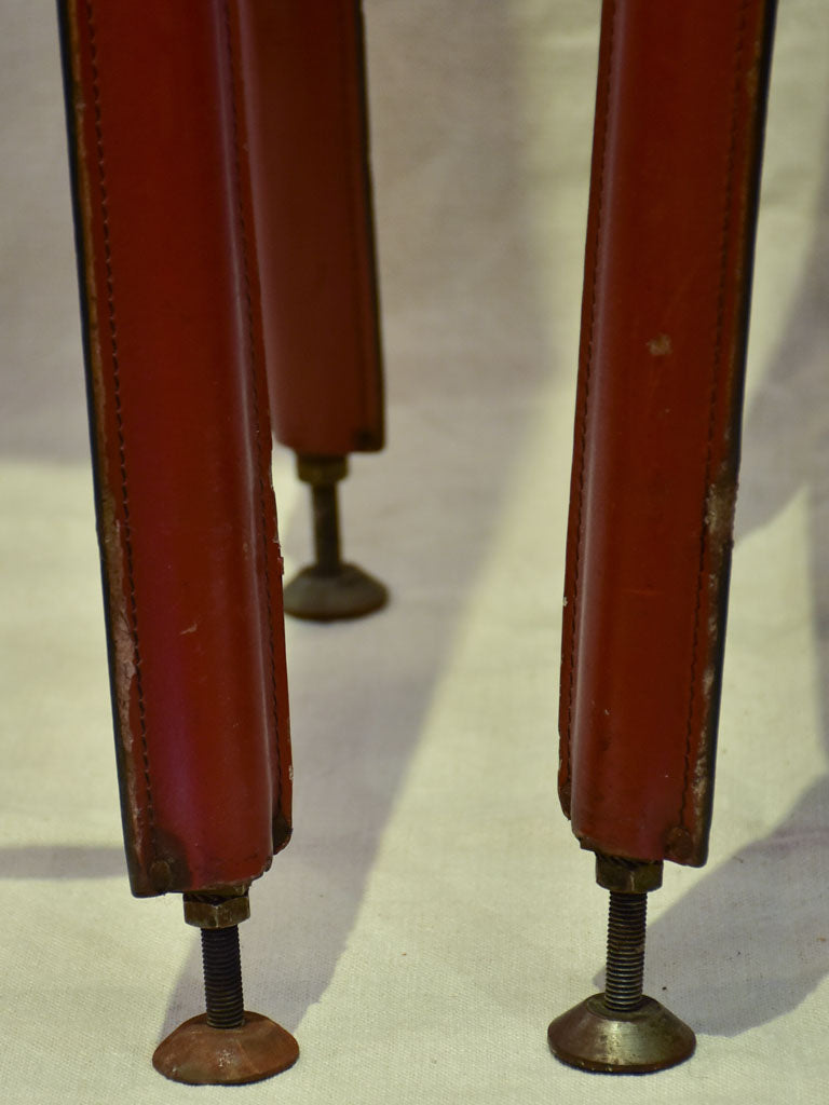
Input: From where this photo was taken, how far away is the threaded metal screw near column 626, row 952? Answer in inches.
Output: 24.9 inches.
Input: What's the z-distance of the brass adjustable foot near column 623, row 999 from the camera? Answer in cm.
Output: 63.7 centimeters.
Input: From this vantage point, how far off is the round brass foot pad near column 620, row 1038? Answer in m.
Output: 0.637 meters.
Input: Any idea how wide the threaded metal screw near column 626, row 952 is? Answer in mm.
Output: 9 millimeters.
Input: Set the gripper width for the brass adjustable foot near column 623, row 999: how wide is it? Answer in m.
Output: 0.031 meters.
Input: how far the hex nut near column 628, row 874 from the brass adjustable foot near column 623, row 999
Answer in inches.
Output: 1.4 inches.
